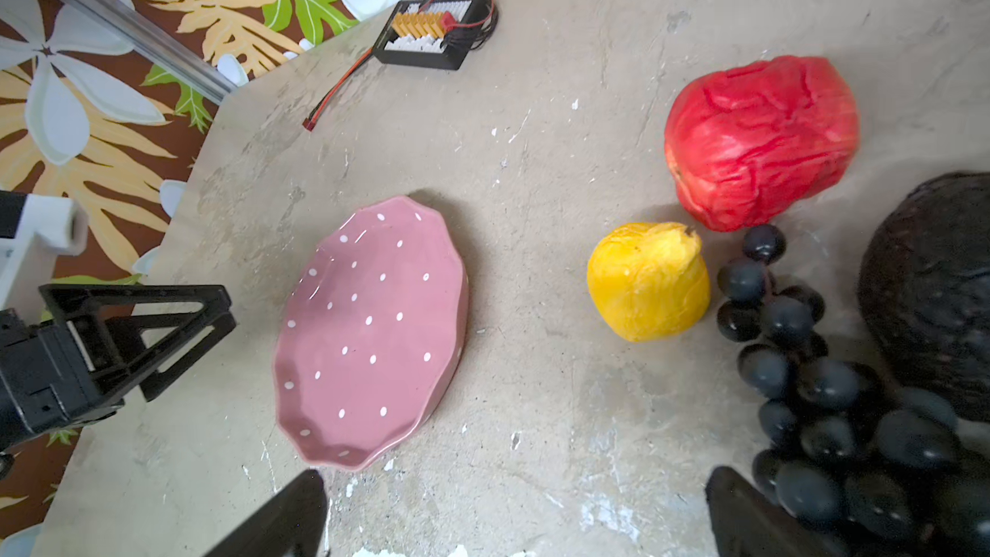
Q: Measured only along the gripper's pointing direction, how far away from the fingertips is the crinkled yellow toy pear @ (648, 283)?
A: 89mm
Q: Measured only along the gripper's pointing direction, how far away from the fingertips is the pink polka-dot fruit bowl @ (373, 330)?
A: 189mm
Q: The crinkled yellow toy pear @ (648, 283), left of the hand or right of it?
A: right
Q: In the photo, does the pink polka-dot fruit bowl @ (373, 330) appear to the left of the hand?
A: yes
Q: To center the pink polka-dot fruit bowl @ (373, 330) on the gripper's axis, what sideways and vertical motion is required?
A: left 112mm, down 84mm
